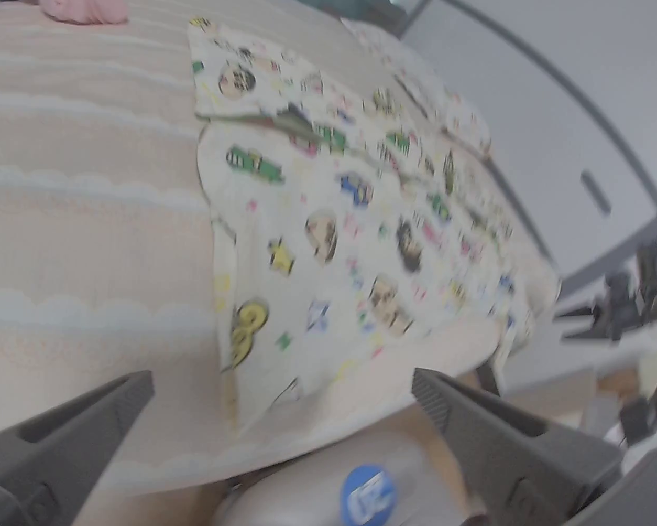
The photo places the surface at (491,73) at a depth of 911 mm.
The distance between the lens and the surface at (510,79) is 864 mm.
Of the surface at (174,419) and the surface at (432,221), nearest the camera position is the surface at (174,419).
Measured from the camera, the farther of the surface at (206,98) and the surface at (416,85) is the surface at (416,85).
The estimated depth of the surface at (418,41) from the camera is 1118 mm.
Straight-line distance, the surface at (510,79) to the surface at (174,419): 1368 mm.
